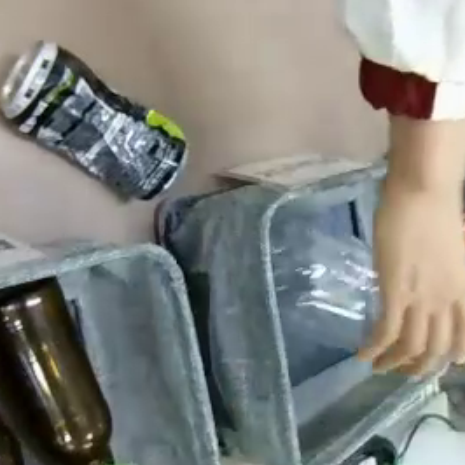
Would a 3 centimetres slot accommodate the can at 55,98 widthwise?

no

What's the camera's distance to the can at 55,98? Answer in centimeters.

38.2 centimetres

